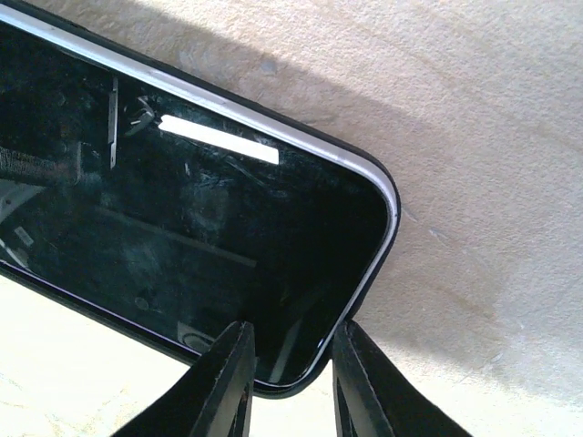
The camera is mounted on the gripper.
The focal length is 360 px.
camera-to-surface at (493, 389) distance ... 10 centimeters.
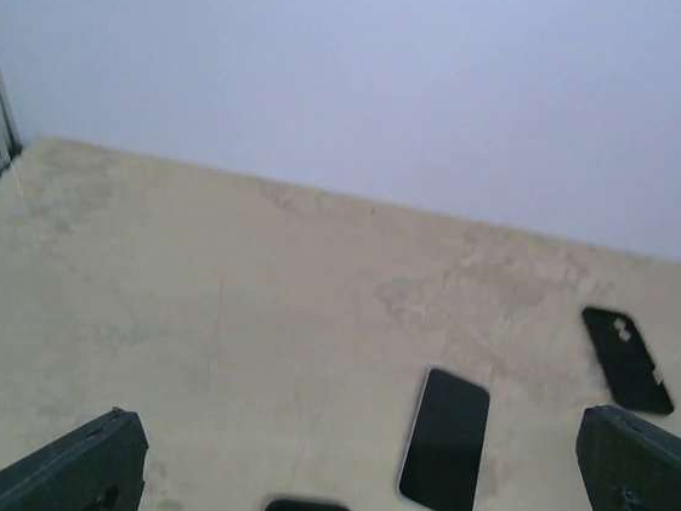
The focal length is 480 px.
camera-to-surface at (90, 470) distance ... 8 centimeters.
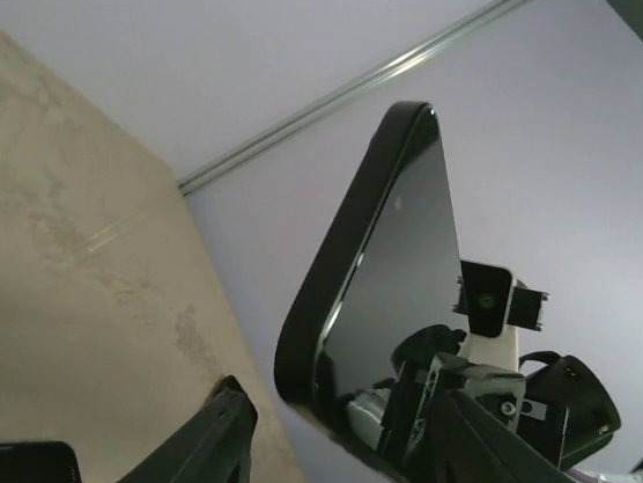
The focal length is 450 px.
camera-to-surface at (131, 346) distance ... 46 centimeters.
